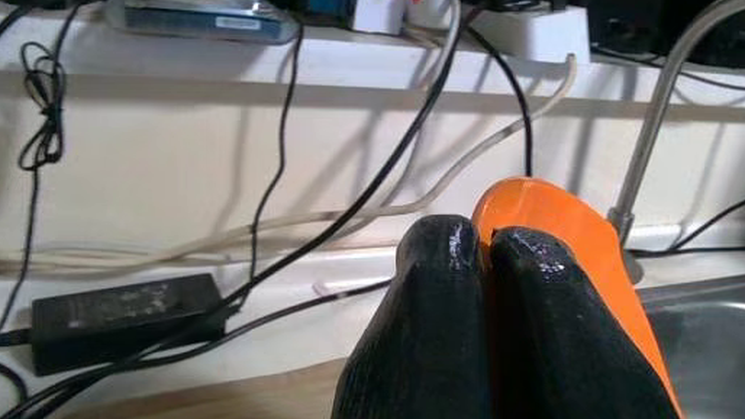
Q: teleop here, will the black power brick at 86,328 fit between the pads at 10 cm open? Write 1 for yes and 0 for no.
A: 1
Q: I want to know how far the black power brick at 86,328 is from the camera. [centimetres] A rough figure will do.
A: 43 cm.
